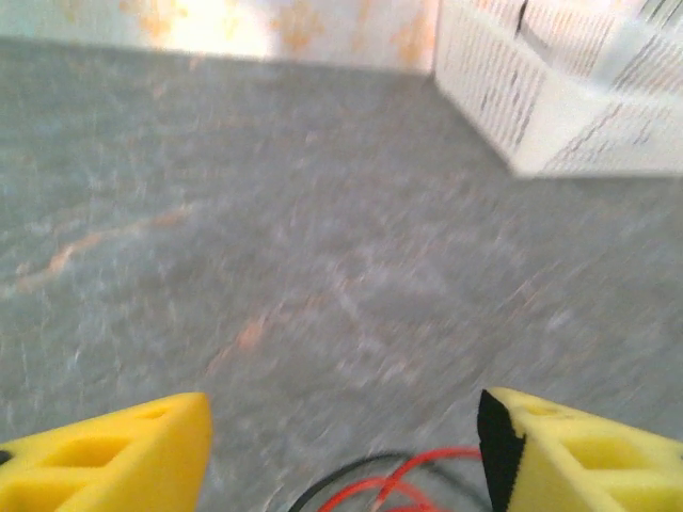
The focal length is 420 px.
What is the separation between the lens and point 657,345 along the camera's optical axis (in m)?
0.288

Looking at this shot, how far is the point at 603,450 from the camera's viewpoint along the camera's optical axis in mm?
71

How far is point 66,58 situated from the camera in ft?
1.211

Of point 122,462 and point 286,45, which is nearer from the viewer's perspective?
point 122,462

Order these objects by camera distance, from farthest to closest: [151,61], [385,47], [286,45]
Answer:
[385,47] > [286,45] > [151,61]

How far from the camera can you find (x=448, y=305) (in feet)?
0.887

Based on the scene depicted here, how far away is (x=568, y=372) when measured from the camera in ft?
0.835

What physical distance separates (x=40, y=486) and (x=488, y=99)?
1.447ft

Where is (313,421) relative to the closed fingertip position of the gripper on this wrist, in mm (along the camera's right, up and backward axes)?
(-12, -44, -106)

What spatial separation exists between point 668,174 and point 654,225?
12.7 centimetres

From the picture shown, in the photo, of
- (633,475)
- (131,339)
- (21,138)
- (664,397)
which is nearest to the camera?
(633,475)

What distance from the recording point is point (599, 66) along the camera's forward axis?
0.586 m

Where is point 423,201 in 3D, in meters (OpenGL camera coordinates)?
(0.070, 0.045, -0.341)

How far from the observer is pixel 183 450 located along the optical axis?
8.5 cm

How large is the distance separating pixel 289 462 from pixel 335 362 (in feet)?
0.184

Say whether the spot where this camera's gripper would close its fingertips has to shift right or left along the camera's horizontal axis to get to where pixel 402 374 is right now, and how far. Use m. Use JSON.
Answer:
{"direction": "right", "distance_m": 0.035}

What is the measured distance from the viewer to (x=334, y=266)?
0.889 feet

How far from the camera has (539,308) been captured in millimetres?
287

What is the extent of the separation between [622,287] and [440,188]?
6.36 inches

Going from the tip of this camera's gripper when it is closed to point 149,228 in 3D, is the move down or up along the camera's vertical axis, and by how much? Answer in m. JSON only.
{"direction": "up", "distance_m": 0.052}

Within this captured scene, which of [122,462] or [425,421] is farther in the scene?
[425,421]

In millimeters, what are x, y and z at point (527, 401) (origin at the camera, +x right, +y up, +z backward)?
(38, -29, -83)

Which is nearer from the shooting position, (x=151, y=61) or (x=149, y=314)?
(x=149, y=314)

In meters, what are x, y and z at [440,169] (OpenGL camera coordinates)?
(0.094, 0.080, -0.381)

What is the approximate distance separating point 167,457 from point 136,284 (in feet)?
0.565

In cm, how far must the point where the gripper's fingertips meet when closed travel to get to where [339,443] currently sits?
11.5

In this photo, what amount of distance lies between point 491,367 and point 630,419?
85 millimetres
